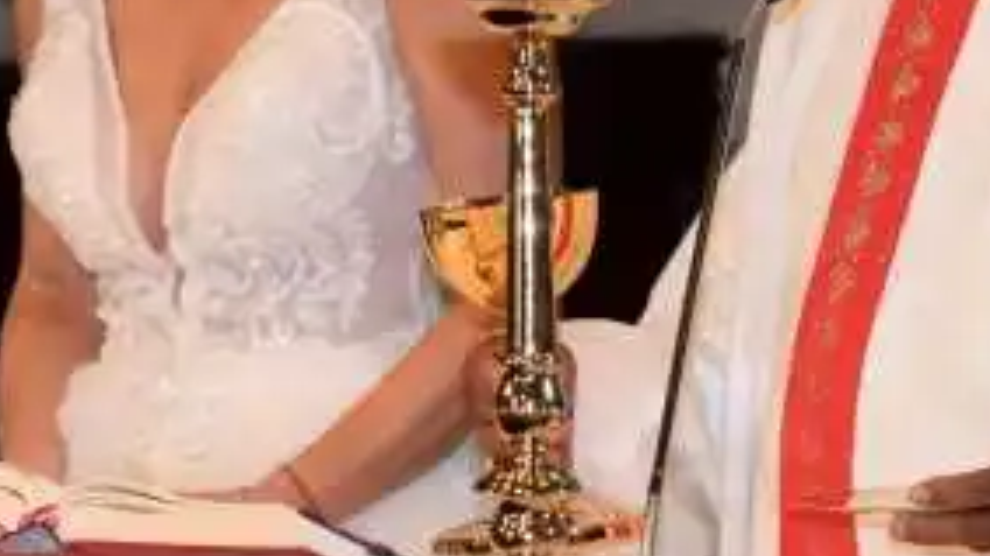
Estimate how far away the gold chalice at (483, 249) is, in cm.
336.9
